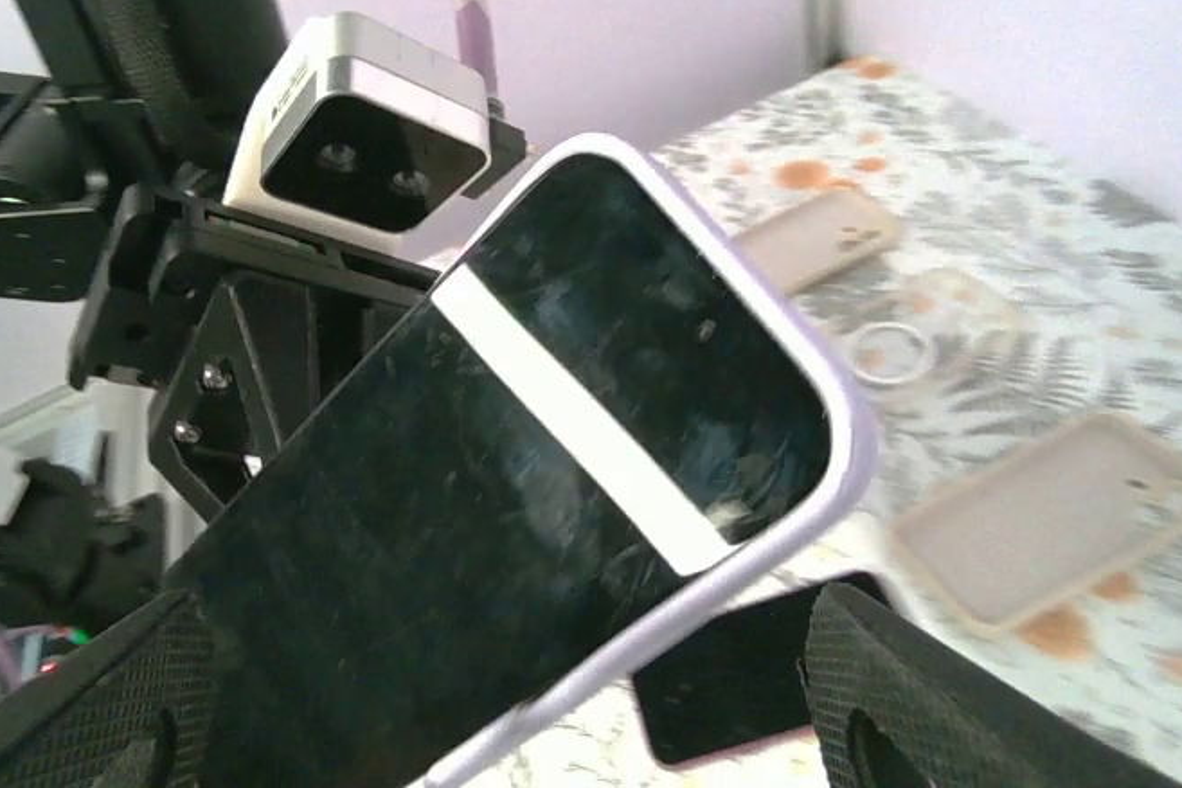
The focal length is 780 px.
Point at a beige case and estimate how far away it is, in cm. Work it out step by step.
Position in the image: (1087, 501)
Endpoints: (928, 584), (1180, 451)
Size in the image = sqrt((1180 - 928)^2 + (584 - 451)^2) = 285 px
True size ≈ 15.7 cm
Depth = focal length * true size / size in the image = 780 * 15.7 / 285 = 43.0 cm
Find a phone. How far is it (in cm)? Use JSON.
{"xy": [583, 450], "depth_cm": 11.5}
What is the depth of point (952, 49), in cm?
64.2
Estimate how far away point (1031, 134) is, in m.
0.603
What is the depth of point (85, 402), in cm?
77.3
